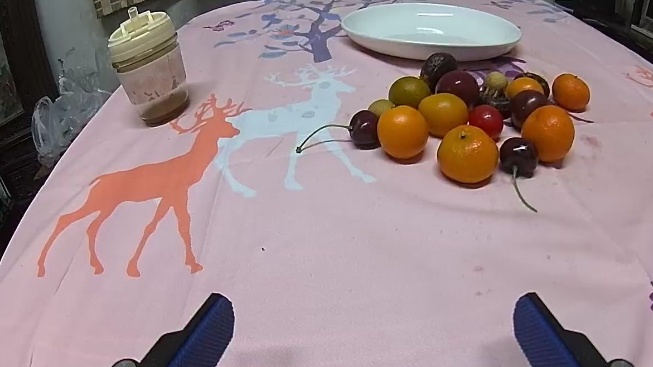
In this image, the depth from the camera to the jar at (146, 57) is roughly 27.7 cm.
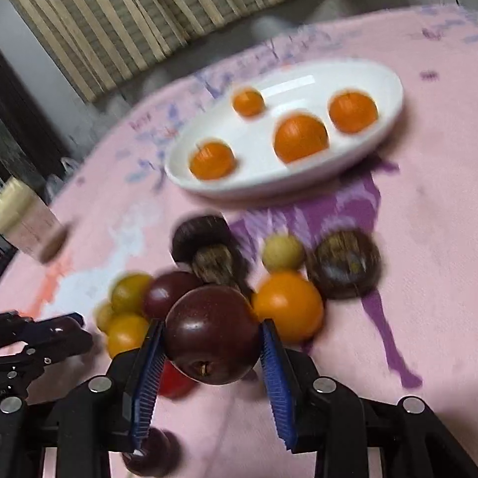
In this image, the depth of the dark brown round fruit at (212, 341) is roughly 10.2 cm.
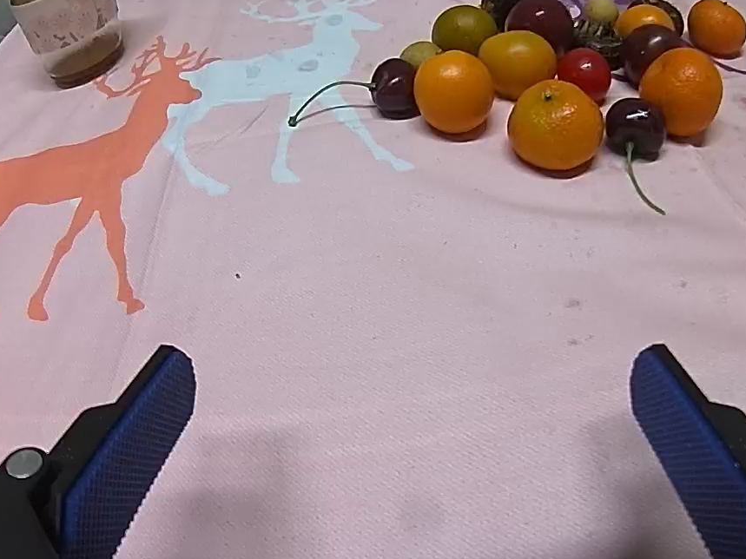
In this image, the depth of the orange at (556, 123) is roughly 21.9 cm.
